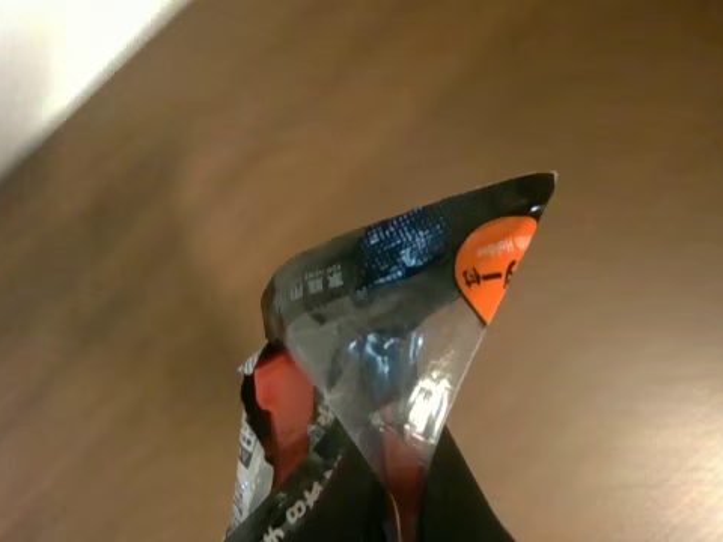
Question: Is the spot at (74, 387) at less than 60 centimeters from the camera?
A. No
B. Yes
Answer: B

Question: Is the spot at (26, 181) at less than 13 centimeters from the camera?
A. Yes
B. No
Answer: B

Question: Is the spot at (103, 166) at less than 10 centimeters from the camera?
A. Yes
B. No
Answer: B

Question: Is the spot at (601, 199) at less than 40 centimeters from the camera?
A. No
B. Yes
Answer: B

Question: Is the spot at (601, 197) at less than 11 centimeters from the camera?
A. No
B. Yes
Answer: A

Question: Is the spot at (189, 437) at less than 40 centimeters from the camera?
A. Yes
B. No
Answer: A

